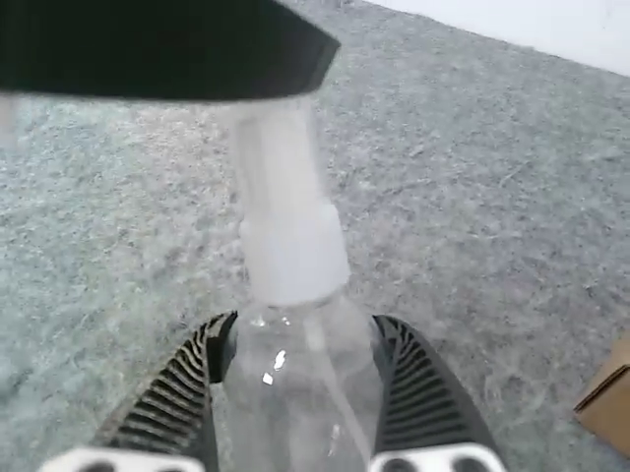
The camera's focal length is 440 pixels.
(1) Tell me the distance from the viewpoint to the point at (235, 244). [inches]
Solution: Around 9.7 in.
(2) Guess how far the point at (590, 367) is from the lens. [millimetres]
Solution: Around 196 mm.
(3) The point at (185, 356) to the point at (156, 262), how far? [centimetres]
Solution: Around 15.0 cm.
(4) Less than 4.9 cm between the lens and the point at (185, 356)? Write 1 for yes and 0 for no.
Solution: 0
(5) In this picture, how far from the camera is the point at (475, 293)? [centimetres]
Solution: Around 22.1 cm.
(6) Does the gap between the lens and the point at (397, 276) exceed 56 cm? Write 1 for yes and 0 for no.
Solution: 0
